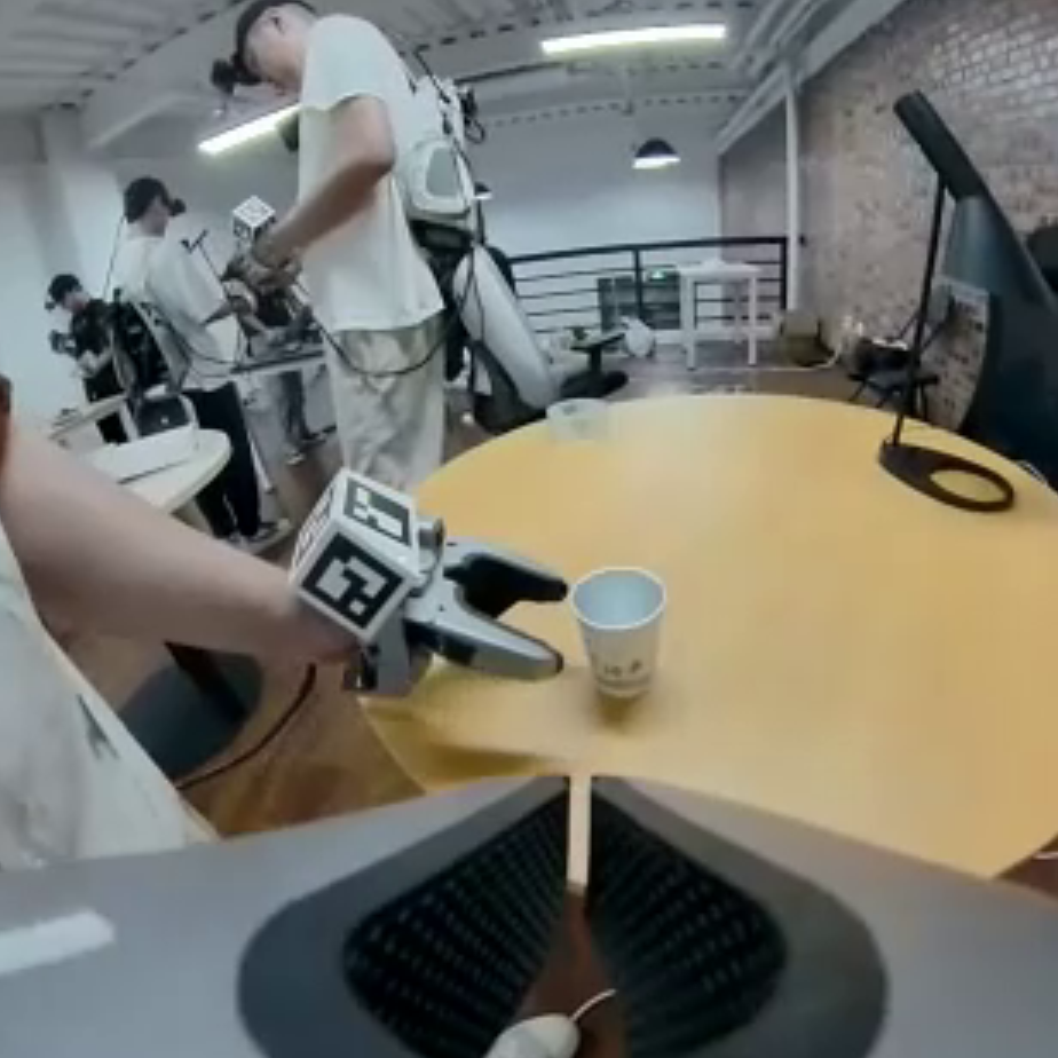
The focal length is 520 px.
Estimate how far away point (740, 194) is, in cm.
441.8
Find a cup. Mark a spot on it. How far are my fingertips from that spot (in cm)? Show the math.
Where the fingertips would meet: pixel (558, 767), depth ≈ 10.7 cm
Cup: pixel (616, 606), depth ≈ 41.3 cm
Ahead = object depth - fingertip depth = 41.3 - 10.7 = 30.6 cm
Right of the fingertips ≈ 2.8 cm
Down from the fingertips ≈ 1.4 cm
Straight-line distance = √(ahead² + right² + down²) = √(30.6² + 2.8² + 1.4²) = 30.8 cm
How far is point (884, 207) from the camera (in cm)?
248.5
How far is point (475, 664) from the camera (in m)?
0.331
